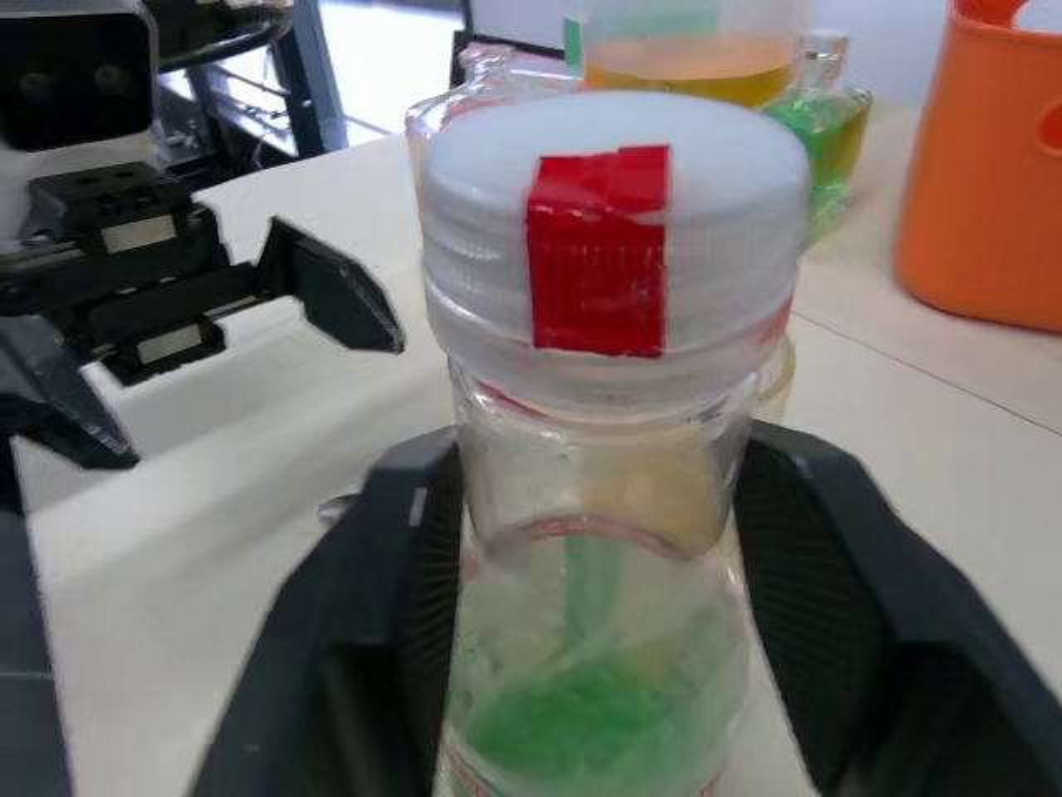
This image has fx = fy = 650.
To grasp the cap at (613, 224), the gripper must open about four centimetres.
